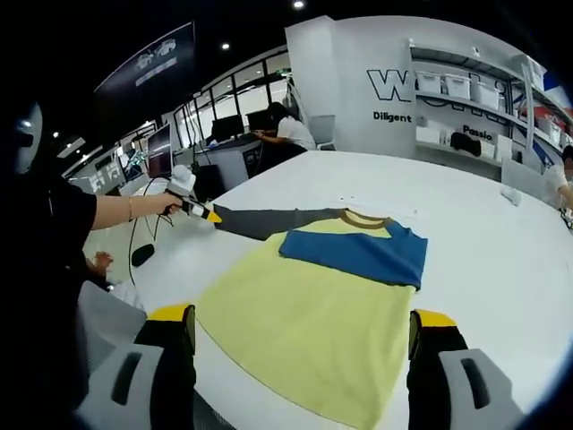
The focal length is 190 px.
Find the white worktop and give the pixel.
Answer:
[483, 242]

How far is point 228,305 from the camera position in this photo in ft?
0.97

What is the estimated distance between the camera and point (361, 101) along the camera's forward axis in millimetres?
2079

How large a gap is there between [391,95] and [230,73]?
356.8cm

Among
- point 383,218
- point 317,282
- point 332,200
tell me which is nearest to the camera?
point 317,282

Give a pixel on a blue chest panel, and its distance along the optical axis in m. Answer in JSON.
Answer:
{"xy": [358, 253], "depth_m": 0.359}

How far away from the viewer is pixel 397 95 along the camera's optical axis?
176.8cm

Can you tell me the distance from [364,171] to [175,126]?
694.8cm

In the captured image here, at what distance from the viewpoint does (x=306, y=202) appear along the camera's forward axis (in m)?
0.57

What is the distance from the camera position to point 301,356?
0.21 metres

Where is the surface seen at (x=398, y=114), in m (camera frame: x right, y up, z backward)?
(1.333, 1.455, -1.909)

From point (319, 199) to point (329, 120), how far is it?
1.84m

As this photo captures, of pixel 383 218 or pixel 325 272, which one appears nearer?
pixel 325 272

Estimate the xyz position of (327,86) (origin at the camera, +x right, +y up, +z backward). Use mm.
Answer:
(394, 1826, -1982)

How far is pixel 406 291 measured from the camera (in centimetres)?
25.9

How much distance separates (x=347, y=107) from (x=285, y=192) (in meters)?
2.30

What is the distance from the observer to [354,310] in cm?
26.1

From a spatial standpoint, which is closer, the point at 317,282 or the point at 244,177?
the point at 317,282

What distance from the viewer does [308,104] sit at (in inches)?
86.22
